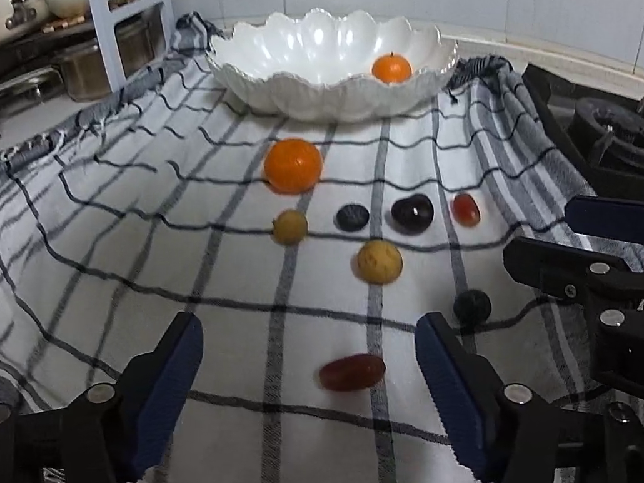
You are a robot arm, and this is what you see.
Q: Does the large orange at <292, 166> measure less than 10 cm from side to side? Yes or no?
A: yes
Q: From the camera, how far is the small yellow fruit at <290, 227>, in cm? No need to be exact. Just the number.
A: 25
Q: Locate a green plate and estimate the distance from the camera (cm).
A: not visible
